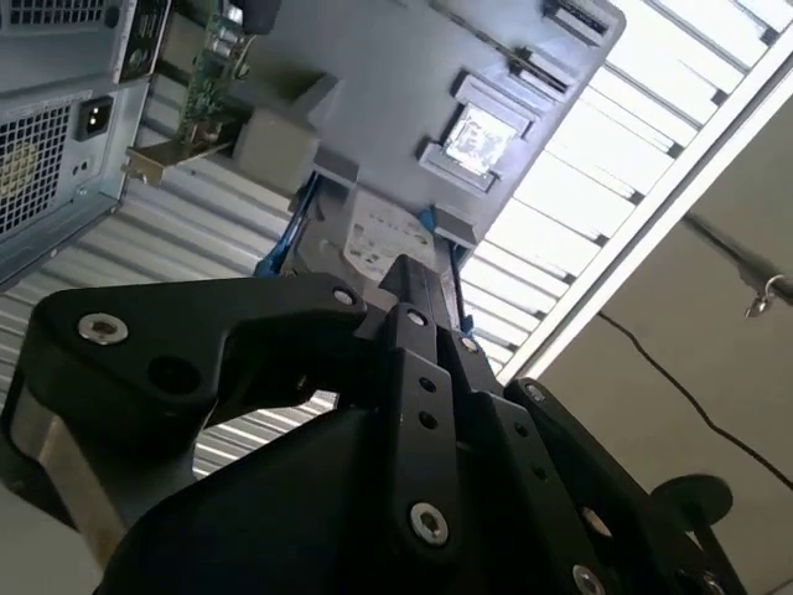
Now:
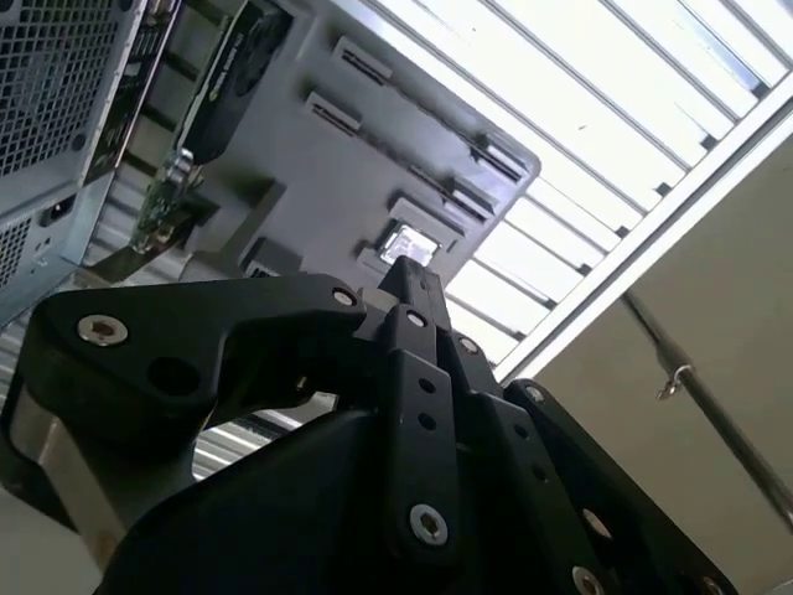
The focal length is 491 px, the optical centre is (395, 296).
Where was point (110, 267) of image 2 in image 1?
[161, 154]
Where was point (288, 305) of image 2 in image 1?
on the gripper
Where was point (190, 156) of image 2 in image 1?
[238, 19]
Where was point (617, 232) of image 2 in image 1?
[713, 99]
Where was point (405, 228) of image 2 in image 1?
[474, 113]
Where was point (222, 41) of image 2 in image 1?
out of view
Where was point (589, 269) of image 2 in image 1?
[680, 150]
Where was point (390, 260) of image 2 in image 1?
[458, 155]
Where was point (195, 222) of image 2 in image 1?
[242, 123]
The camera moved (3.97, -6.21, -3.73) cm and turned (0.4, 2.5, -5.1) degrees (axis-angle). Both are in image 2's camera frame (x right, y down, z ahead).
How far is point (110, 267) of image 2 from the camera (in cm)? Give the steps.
In image 1: (161, 154)
Lens distortion: small
Corrected for the turn = (161, 154) rotated by (-0.4, -2.5, 5.1) degrees = (149, 133)
Shift in y = 133 − 267 = -134 px
Pixels from centre = 133 − 296 = -163 px
Depth = (focal length × move down − pixels from centre × move ahead) ÷ shift = (491 × (-6.21) − (-163) × (-3.73)) ÷ (-134) = (-3049.11 − 607.99) ÷ (-134) = -3657.1 ÷ (-134) = 27.3 cm
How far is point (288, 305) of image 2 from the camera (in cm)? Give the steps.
In image 1: it moves with the camera, so can't triangulate
Depth ≈ 9.9 cm
